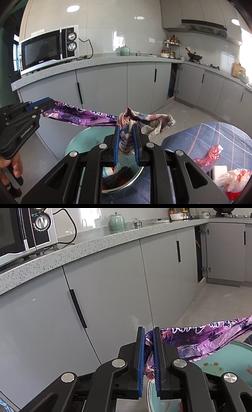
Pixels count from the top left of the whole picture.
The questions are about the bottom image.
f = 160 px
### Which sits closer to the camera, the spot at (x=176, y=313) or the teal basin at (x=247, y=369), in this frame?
the teal basin at (x=247, y=369)

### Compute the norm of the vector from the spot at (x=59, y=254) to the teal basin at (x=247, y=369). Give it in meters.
0.538 meters

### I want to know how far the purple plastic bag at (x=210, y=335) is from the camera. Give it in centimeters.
17.0 centimeters

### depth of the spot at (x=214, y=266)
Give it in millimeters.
1614 millimeters

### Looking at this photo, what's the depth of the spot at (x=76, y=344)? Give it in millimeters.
554 millimeters

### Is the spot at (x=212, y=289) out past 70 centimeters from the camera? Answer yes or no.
yes

